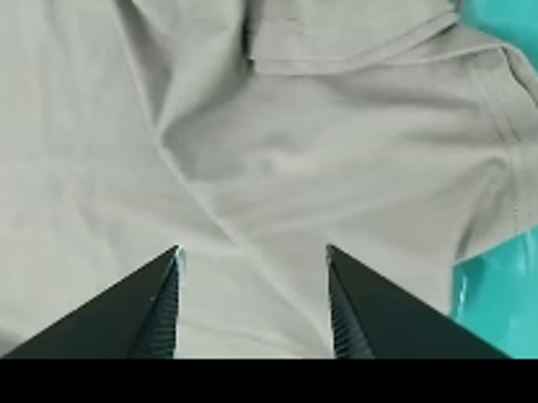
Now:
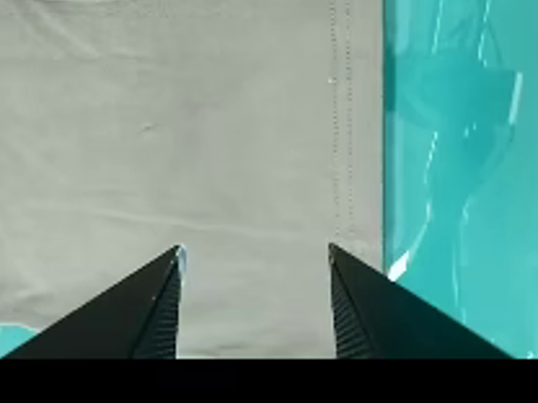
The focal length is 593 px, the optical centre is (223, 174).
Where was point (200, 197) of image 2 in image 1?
hidden
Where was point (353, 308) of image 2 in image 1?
on the gripper
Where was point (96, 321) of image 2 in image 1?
on the gripper
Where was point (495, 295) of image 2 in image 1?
out of view
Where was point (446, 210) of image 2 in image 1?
out of view
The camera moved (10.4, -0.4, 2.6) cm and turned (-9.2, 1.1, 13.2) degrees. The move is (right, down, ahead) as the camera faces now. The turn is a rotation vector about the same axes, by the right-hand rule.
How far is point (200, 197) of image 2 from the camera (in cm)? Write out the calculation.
Same point in image 1: hidden, so can't triangulate
Depth: about 31.2 cm
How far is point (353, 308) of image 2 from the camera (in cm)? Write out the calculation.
Same point in image 1: it moves with the camera, so can't triangulate
Depth: about 13.6 cm
